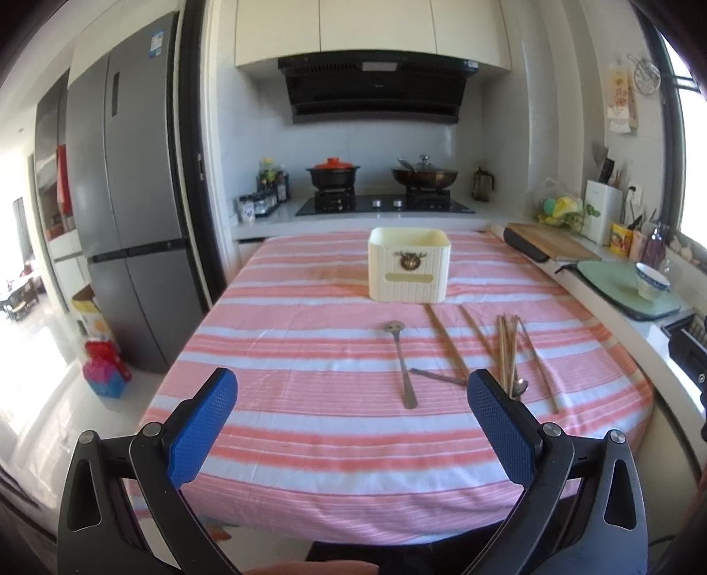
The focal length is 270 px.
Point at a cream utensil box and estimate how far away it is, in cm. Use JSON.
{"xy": [408, 260], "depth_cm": 50.1}
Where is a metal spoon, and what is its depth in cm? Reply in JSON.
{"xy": [393, 328], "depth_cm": 47.5}
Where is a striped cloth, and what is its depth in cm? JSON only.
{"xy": [320, 452], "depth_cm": 26.9}
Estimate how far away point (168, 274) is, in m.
0.997
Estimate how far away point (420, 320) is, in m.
0.494
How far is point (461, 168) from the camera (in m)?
1.359
